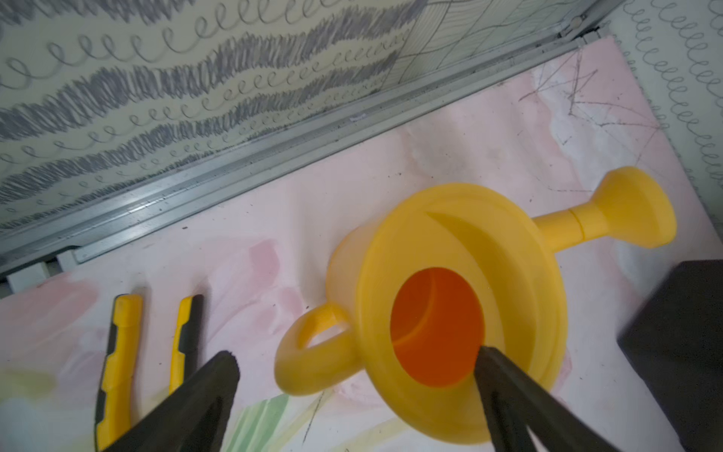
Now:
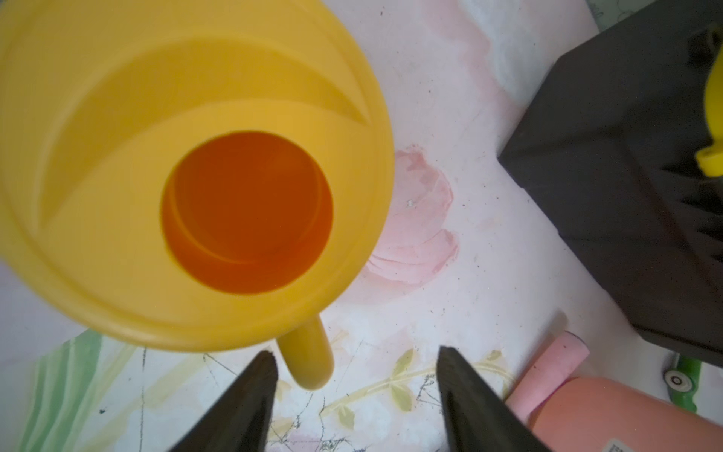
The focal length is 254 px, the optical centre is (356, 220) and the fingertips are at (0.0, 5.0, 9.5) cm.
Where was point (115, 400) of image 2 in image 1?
out of view
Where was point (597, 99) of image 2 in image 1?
out of view
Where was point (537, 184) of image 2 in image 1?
[662, 385]
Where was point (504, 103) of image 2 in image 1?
[626, 290]
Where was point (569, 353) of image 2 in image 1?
out of view
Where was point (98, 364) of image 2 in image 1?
[276, 427]
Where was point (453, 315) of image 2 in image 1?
out of view
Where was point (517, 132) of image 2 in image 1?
[639, 323]
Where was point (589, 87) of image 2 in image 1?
out of view
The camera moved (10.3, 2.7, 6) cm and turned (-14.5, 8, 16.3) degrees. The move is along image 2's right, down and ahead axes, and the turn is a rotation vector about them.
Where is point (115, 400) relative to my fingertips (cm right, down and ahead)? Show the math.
Same point in image 1: out of view, so can't triangulate
Depth by eye ≈ 15.3 cm
Right of the camera ≈ -14.6 cm
Down from the camera ≈ 10.2 cm
From the fingertips = (right, down, depth) − fingertips = (-14.6, 10.2, 15.3) − (0.0, 5.0, 9.5) = (-14.6, 5.2, 5.8) cm
Would closing now pinch that exact spot? no
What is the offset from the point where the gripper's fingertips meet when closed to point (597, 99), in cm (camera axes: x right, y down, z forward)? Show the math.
Same point in image 1: out of view, so can't triangulate
Depth by eye ≈ 17.8 cm
Right of the camera ≈ 17.0 cm
Down from the camera ≈ -7.9 cm
From the fingertips = (right, down, depth) − fingertips = (17.0, -7.9, 17.8) − (0.0, 5.0, 9.5) = (17.0, -12.9, 8.3) cm
Would closing now pinch that exact spot? no
